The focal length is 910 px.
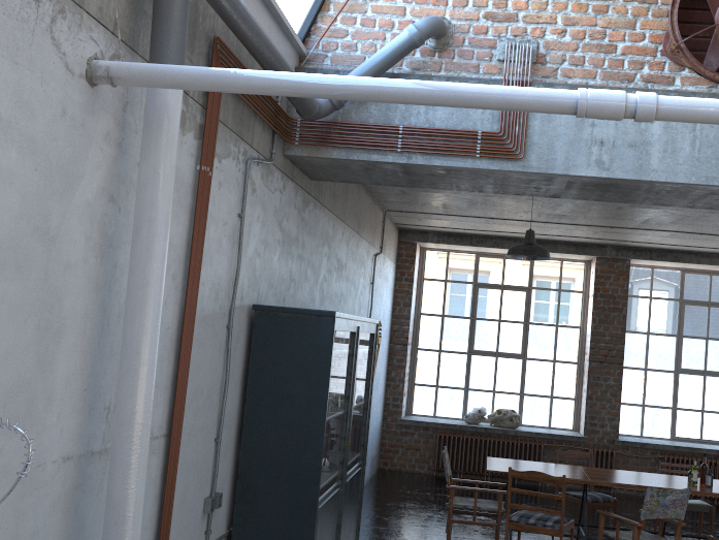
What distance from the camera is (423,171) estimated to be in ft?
22.8

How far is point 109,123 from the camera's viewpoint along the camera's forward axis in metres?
3.85

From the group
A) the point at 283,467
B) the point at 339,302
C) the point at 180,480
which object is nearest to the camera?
the point at 180,480

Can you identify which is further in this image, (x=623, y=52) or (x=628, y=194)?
(x=628, y=194)

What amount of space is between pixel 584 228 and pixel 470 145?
6.68 m

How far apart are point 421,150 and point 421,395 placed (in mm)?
9444

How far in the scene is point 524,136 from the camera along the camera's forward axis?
21.4ft

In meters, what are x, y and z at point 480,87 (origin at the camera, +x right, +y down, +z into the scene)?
(0.45, -0.68, 3.40)

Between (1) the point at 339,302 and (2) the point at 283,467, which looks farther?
(1) the point at 339,302

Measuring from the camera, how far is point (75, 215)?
3.62m

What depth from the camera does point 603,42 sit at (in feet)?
21.7

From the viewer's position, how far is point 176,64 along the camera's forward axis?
3.85 metres

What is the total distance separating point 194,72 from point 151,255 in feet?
2.50

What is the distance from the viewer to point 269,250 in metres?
6.66

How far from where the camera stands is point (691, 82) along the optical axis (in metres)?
6.51

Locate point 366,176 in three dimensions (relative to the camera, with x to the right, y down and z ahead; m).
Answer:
(0.06, -0.76, 7.38)

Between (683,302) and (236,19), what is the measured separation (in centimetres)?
1214

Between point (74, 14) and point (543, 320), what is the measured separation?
12.7m

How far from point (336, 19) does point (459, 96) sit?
3777mm

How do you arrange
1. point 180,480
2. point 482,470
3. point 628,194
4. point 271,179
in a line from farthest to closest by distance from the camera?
point 482,470 → point 628,194 → point 271,179 → point 180,480

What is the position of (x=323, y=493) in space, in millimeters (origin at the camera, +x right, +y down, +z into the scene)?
(-248, 1549, 6416)

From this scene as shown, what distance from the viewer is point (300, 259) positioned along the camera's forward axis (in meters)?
7.71

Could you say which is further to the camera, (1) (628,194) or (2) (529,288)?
(2) (529,288)
